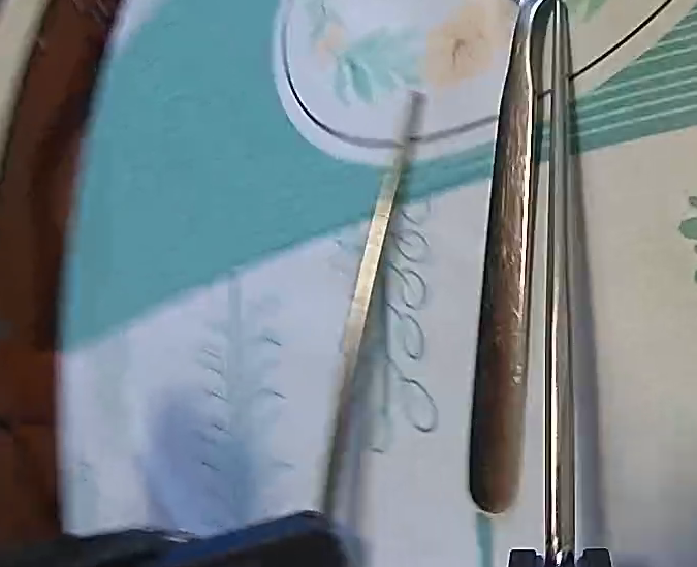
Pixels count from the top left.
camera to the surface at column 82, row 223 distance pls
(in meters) 0.532 meters
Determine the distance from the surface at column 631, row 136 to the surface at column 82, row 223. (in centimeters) 48.2 centimeters
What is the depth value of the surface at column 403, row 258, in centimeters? 23.1 centimeters
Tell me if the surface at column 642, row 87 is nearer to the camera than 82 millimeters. no
